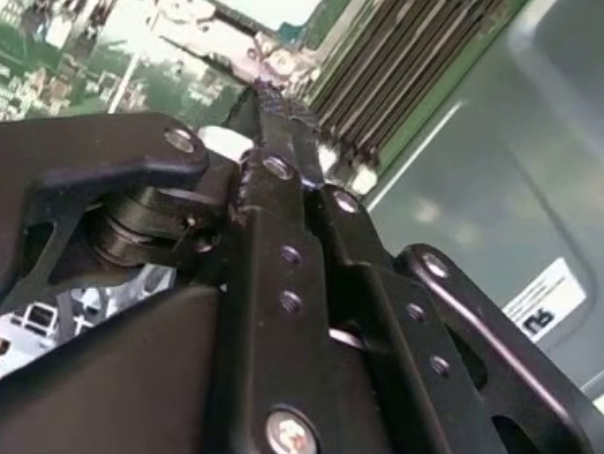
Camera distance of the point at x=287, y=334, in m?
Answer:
about 0.08 m
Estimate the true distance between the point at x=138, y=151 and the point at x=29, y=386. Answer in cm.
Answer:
about 5 cm
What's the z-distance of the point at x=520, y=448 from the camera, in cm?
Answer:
about 11 cm
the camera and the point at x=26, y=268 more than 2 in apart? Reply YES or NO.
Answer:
YES
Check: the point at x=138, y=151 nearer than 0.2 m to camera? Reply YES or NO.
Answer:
YES
